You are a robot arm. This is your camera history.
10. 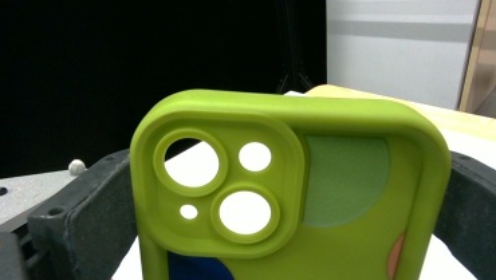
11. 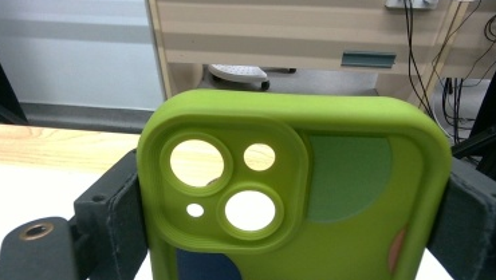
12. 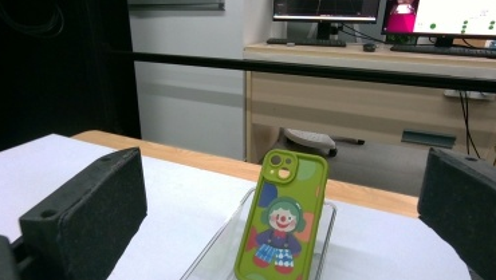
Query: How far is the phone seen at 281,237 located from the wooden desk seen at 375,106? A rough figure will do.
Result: 1224mm
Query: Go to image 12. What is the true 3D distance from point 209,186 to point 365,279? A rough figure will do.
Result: 270mm
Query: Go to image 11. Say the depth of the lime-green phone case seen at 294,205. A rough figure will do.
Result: 77mm
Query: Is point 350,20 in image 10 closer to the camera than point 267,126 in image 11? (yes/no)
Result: no
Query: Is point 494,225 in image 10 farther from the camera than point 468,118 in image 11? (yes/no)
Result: no
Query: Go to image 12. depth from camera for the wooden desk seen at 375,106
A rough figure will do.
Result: 1358mm
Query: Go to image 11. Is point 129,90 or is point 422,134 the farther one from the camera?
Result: point 129,90
